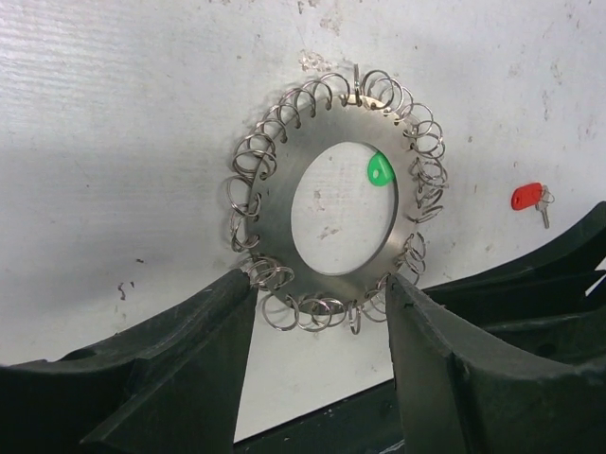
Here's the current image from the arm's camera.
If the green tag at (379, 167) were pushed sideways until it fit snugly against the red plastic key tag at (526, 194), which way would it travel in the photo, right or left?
right
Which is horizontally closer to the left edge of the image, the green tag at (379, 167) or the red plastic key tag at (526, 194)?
the green tag
